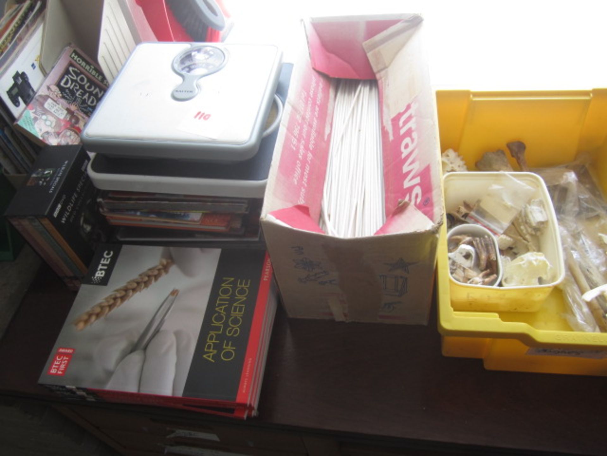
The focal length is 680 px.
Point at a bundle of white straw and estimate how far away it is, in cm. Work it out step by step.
Pixel: (354, 163)
Edges: (351, 237), (358, 81)
Size in pixels = √((358 - 351)² + (237 - 81)²) = 156 px
Actual size ≈ 21.9 cm
Distance = focal length · actual size / size in pixels = 680 · 21.9 / 156 = 95.5 cm
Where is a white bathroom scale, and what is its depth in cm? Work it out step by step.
Pixel: (192, 171)
Edges: (97, 187), (272, 152)
Size in pixels = √((272 - 97)² + (187 - 152)²) = 178 px
Actual size ≈ 24.2 cm
Distance = focal length · actual size / size in pixels = 680 · 24.2 / 178 = 92.4 cm
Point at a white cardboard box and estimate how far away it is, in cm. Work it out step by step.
Pixel: (407, 177)
Edges: (351, 319), (365, 17)
Size in pixels = √((365 - 351)² + (319 - 17)²) = 302 px
Actual size ≈ 39.7 cm
Distance = focal length · actual size / size in pixels = 680 · 39.7 / 302 = 89.4 cm
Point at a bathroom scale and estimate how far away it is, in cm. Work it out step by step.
Pixel: (188, 103)
Edges: (84, 128), (277, 81)
Size in pixels = √((277 - 84)² + (128 - 81)²) = 199 px
Actual size ≈ 27.1 cm
Distance = focal length · actual size / size in pixels = 680 · 27.1 / 199 = 92.6 cm
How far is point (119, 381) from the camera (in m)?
0.900
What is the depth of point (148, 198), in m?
0.964
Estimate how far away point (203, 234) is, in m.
1.002
